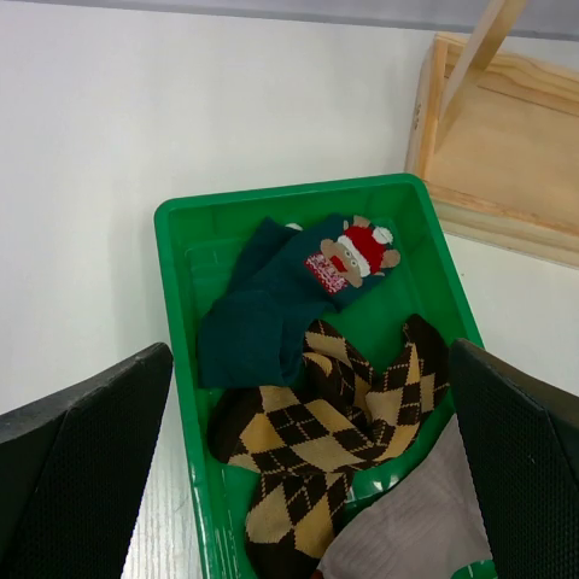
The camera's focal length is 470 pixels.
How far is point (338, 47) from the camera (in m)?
0.583
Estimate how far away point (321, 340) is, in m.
0.402
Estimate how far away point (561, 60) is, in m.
0.640
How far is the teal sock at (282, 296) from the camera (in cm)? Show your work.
Physical size ~ 20.6 cm
Edges: (203, 386), (352, 218)
Size in pixels = sqrt((352 - 203)**2 + (386 - 218)**2) = 225 px
Distance = focal length * physical size / size in pixels = 470 * 20.6 / 225 = 43.0 cm
